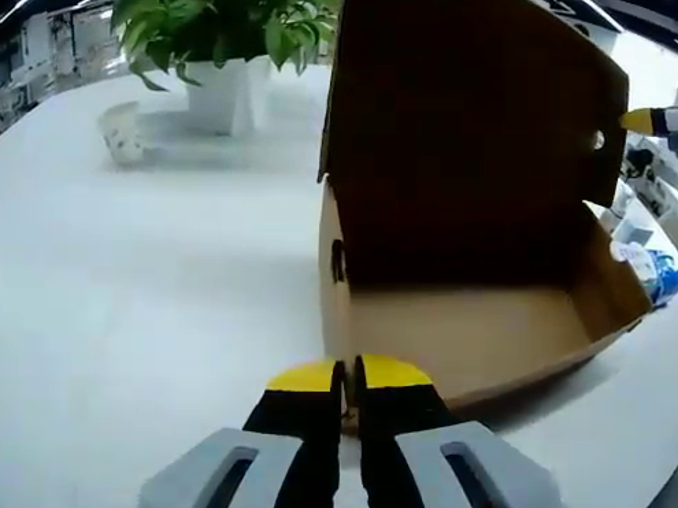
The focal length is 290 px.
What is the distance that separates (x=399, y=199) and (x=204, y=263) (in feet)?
0.591

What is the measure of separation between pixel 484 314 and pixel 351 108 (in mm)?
202

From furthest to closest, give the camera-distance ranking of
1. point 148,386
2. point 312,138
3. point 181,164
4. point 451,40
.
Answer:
point 312,138 > point 181,164 > point 148,386 > point 451,40

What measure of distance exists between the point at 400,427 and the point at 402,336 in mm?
157

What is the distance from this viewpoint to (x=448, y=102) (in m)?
0.170

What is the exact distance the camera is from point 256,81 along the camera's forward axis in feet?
1.204

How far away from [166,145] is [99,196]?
0.142 metres

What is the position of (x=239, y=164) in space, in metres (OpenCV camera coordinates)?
(-0.133, -0.116, 0.356)

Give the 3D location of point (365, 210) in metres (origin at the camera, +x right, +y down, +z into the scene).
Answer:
(0.020, -0.033, 0.218)

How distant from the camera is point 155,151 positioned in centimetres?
36.8

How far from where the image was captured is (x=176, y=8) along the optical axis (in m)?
0.208

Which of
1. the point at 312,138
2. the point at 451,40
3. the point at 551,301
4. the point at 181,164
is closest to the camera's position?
the point at 451,40

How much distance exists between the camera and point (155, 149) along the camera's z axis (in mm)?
370

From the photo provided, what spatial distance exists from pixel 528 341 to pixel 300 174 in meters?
0.319

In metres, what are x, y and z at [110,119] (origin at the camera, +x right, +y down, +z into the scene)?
(-0.331, -0.184, 0.285)

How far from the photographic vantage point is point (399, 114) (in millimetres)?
174

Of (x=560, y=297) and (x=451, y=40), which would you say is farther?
(x=560, y=297)

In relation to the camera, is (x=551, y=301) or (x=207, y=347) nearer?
(x=207, y=347)

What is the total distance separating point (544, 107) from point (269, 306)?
0.280 metres

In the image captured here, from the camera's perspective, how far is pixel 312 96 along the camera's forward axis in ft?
1.867

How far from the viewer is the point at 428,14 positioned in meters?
0.131

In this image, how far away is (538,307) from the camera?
239mm

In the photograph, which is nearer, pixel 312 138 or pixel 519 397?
pixel 519 397
